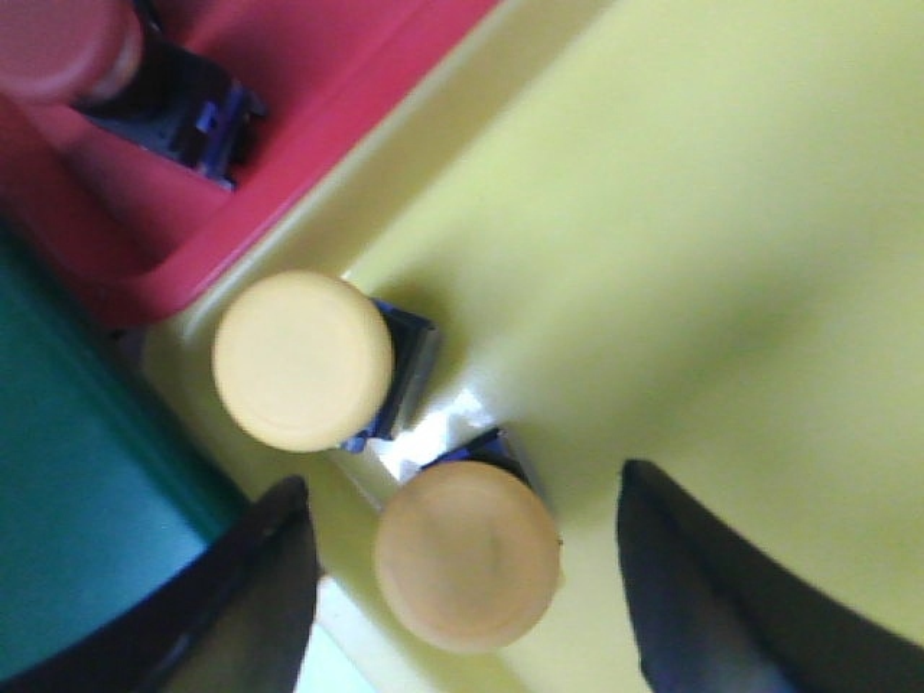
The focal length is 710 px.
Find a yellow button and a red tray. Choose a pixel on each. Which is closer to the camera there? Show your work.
Yellow button: pixel (468, 553), depth ≈ 13.7 cm
Red tray: pixel (340, 101), depth ≈ 19.3 cm
Compare the depths: 13.7 < 19.3
Answer: yellow button
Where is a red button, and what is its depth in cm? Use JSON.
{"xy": [57, 46], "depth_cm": 15.3}
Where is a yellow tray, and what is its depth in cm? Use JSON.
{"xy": [693, 246], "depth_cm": 20.8}
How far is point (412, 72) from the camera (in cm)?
19.3
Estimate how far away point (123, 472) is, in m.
0.149
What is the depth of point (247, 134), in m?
0.216
